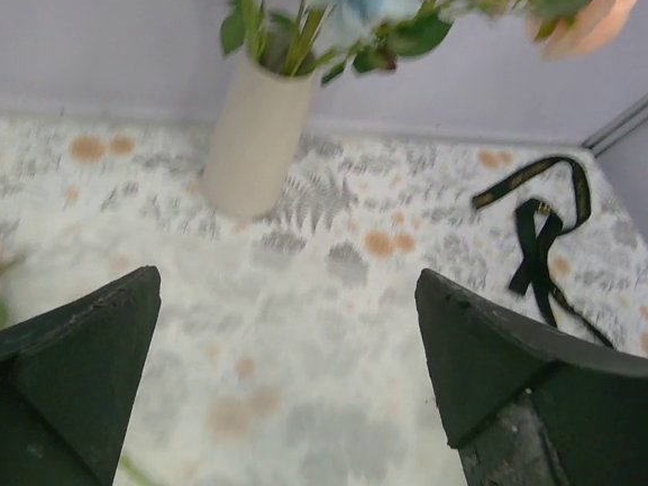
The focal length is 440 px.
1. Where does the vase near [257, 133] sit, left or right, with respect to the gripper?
left
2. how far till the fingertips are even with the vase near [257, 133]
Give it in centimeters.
25.3
